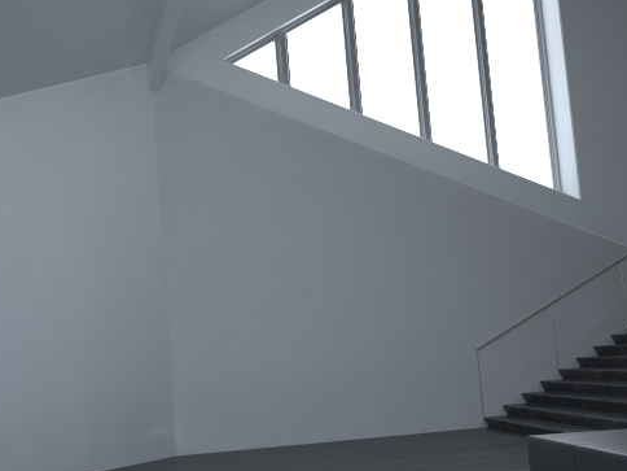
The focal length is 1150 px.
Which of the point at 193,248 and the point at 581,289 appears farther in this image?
the point at 581,289

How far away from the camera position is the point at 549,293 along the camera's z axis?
65.8ft

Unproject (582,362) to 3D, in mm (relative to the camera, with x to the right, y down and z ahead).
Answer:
(4462, 2117, 19913)

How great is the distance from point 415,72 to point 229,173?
4.21 meters

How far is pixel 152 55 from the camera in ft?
56.5

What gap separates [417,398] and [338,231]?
2.97 metres

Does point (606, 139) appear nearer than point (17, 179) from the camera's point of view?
No

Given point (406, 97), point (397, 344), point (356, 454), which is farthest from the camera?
point (406, 97)

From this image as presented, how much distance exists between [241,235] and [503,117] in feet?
18.8

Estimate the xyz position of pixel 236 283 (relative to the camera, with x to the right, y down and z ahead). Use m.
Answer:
(-1.20, 0.74, 17.82)

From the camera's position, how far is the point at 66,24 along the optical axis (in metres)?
14.6

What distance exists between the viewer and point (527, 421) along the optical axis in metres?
17.8

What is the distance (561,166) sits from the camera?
827 inches

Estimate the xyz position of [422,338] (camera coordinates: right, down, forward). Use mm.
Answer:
(1752, 1655, 18989)

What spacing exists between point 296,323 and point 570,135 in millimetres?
6256

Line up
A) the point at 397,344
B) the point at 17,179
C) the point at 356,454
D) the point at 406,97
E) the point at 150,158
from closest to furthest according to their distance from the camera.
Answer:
the point at 17,179 → the point at 356,454 → the point at 150,158 → the point at 397,344 → the point at 406,97

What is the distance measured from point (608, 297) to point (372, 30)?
20.1 feet

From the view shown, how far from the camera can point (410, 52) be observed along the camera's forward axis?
20.3 meters

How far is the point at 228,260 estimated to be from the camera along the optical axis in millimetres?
17822

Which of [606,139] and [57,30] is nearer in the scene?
[57,30]

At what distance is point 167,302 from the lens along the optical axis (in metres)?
17.3

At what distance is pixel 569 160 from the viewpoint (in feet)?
68.2

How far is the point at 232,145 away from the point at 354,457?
17.8 feet
